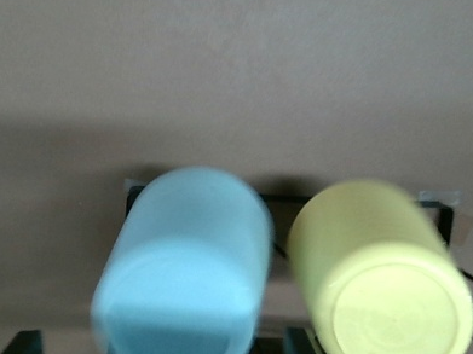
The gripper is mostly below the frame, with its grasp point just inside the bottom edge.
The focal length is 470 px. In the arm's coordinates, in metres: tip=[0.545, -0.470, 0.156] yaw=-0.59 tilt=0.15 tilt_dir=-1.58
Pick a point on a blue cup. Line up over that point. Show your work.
Blue cup: pixel (184, 276)
Spot straight below the gripper: (165, 342)
Offset right in the picture ≈ 0.007 m
Offset up in the picture ≈ 0.025 m
Picture right, in the arm's axes = (cos(yaw), sin(yaw)) = (cos(-0.59), sin(-0.59)) = (0.831, -0.556)
Picture up, in the arm's axes = (-sin(yaw), cos(yaw)) = (0.556, 0.831)
Move = offset right · picture right + offset up · picture up = 0.007 · (0.831, -0.556) + 0.025 · (0.556, 0.831) = (0.020, 0.017) m
Goal = tip + move = (0.545, -0.470) + (0.020, 0.017) = (0.565, -0.453) m
Length of the move = √(0.020² + 0.017²) = 0.026 m
Lined up before the move (within 0.02 m)? 0.026 ≥ 0.02, so no
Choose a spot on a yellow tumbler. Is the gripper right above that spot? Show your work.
Yellow tumbler: pixel (382, 284)
Spot straight below the gripper: (165, 342)
Offset right in the picture ≈ 0.078 m
Offset up in the picture ≈ 0.017 m
Picture right, in the arm's axes = (cos(yaw), sin(yaw)) = (cos(-0.59), sin(-0.59)) = (0.831, -0.556)
Picture up, in the arm's axes = (-sin(yaw), cos(yaw)) = (0.556, 0.831)
Move = offset right · picture right + offset up · picture up = 0.078 · (0.831, -0.556) + 0.017 · (0.556, 0.831) = (0.074, -0.029) m
Goal = tip + move = (0.545, -0.470) + (0.074, -0.029) = (0.619, -0.499) m
Length of the move = √(0.074² + (-0.029)²) = 0.079 m
Lined up (within 0.02 m)? 0.079 ≥ 0.02, so no
